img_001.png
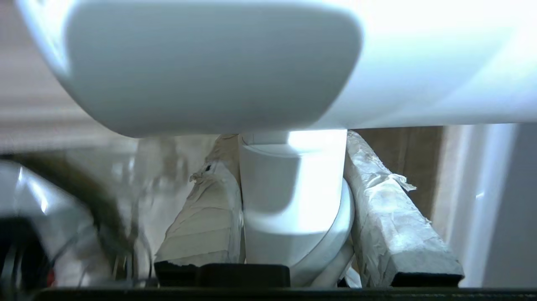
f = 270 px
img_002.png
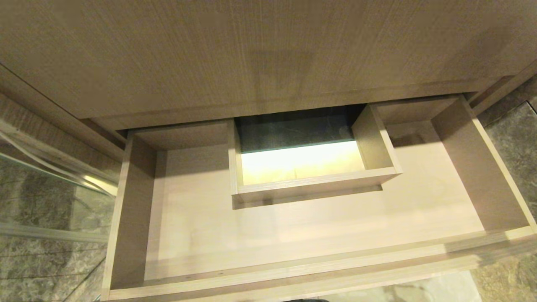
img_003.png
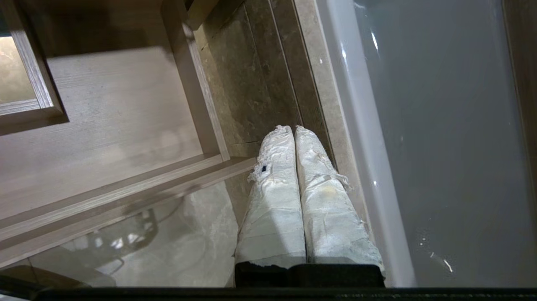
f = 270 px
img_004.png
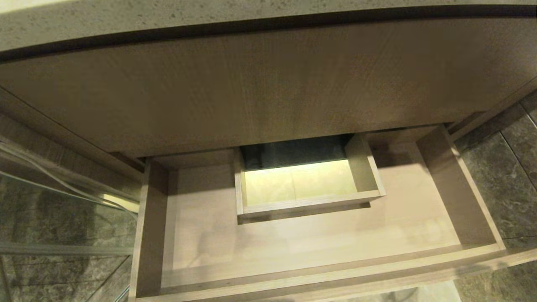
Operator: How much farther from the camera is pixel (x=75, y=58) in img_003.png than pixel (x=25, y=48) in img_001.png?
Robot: 12.4 cm
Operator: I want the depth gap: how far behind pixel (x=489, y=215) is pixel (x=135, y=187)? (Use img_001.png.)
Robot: 37.7 cm
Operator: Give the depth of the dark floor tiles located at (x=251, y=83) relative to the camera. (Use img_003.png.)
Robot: 62.3 cm
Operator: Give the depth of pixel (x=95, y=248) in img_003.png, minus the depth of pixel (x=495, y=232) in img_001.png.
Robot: 37.2 cm
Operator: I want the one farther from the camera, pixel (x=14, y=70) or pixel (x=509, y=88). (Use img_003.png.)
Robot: Pixel (x=509, y=88)
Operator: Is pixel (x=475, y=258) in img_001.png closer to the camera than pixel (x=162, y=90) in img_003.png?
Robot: Yes
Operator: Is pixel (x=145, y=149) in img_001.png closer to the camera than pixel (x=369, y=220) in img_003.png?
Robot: No
